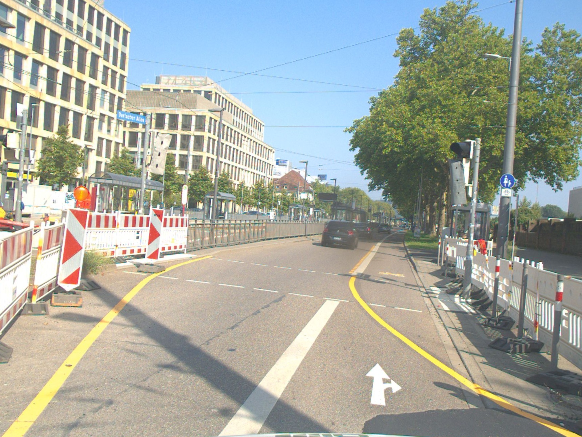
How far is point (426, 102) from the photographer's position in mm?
40880

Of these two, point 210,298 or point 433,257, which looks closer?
point 210,298

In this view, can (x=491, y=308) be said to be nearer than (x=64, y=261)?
No

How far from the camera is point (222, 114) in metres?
20.5

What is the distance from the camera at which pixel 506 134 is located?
40.2 metres

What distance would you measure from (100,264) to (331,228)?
793 inches

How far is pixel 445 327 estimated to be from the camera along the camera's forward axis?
8294mm

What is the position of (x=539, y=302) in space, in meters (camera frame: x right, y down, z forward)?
(3.44, 1.11, 8.16)

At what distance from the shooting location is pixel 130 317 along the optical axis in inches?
276

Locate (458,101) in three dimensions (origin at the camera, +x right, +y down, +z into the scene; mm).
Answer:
(11478, -7592, 40095)

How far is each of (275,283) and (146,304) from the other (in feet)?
11.7

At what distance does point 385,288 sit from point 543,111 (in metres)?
34.0

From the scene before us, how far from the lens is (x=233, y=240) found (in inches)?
870

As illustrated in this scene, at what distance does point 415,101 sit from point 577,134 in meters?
14.9

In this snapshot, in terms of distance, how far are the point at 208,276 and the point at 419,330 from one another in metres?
4.75

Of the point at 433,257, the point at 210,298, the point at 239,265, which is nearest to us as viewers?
the point at 210,298

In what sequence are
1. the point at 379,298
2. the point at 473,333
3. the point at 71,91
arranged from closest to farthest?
1. the point at 473,333
2. the point at 379,298
3. the point at 71,91

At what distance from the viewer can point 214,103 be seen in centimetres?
2031

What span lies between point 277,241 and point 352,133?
24.3 meters

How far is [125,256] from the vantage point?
1308 cm

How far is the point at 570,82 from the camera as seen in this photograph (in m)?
41.9

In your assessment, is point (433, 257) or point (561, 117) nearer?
point (433, 257)

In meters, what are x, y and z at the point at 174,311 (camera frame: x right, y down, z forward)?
(-1.49, 1.14, 7.55)
